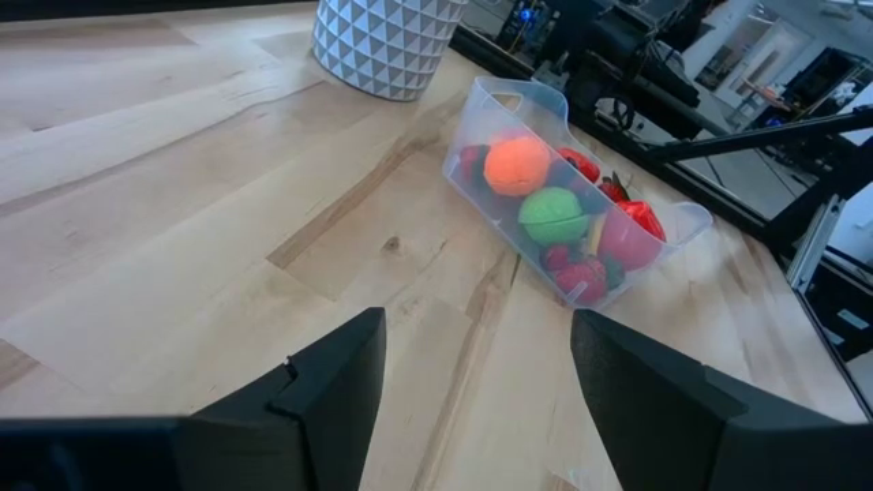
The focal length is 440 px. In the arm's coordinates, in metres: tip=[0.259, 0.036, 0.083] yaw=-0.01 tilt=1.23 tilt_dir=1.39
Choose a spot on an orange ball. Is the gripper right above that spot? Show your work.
Orange ball: at (520, 158)
Going straight down, the gripper lands at: (371, 458)
Error right in the picture ≈ 0.068 m
Error up in the picture ≈ 0.196 m
Picture right, in the arm's axes = (cos(yaw), sin(yaw)) = (cos(-0.01), sin(-0.01)) = (1.000, -0.010)
Picture up, in the arm's axes = (-sin(yaw), cos(yaw)) = (0.010, 1.000)
Move = error right × picture right + error up × picture up = 0.068 × (1.000, -0.010) + 0.196 × (0.010, 1.000) = (0.070, 0.195) m
Target = tip + move = (0.259, 0.036) + (0.070, 0.195) = (0.329, 0.231) m
Distance to move = √(0.070² + 0.195²) = 0.207 m
Lined up (within 0.02 m)? 0.207 ≥ 0.02, so no
